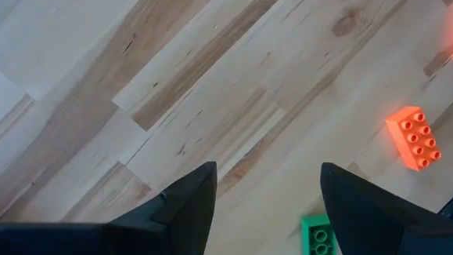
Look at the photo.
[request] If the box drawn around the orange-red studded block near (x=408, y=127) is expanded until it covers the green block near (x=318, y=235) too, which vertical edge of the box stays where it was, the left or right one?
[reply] right
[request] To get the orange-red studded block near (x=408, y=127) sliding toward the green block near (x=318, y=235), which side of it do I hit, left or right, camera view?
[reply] right
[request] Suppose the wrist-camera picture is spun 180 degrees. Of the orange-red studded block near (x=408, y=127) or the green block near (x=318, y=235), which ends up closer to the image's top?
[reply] the green block
